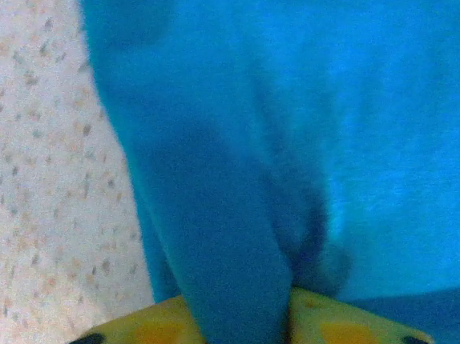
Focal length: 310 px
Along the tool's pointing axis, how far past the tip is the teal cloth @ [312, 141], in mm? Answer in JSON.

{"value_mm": 21}

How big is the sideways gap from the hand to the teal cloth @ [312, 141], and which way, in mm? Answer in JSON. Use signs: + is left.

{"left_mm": -18}

